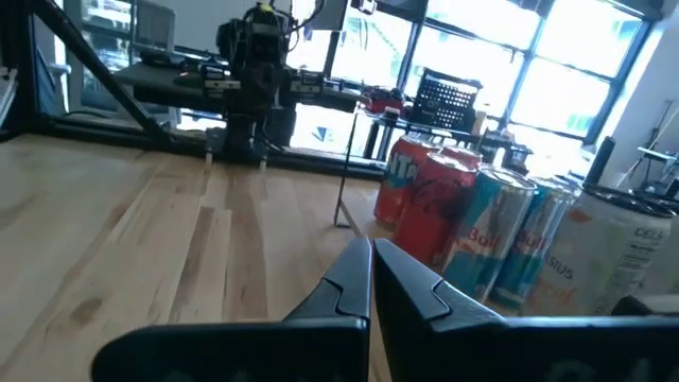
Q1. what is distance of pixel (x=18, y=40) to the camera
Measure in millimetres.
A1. 562 millimetres

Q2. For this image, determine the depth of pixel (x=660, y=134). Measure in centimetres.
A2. 435.9 centimetres

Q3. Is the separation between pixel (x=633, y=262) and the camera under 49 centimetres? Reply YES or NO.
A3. YES

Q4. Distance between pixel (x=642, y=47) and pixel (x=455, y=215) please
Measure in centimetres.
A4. 560.3 centimetres

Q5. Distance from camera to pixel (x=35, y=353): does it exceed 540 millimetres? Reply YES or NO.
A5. NO

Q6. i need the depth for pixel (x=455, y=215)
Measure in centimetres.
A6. 36.1 centimetres

